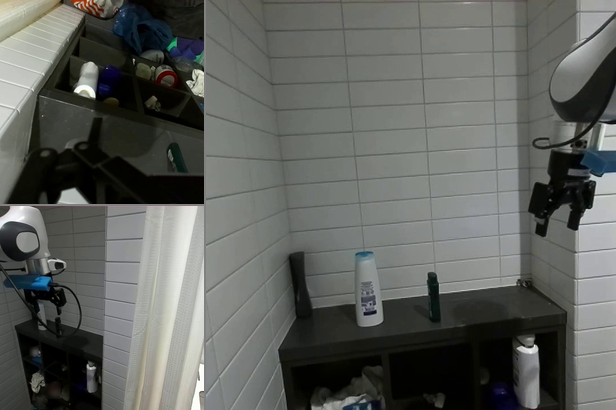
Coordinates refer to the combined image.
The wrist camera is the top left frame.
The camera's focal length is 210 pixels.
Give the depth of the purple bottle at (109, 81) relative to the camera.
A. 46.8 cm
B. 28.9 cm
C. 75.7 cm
C
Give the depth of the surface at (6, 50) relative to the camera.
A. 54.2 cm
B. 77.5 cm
A
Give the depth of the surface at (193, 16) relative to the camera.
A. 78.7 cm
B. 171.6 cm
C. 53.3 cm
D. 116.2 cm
D
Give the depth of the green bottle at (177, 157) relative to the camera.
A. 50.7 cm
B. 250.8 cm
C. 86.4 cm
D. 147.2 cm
A
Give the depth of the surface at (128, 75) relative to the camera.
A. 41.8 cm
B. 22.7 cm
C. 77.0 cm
C
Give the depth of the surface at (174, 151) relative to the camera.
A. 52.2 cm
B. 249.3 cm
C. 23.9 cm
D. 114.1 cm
A
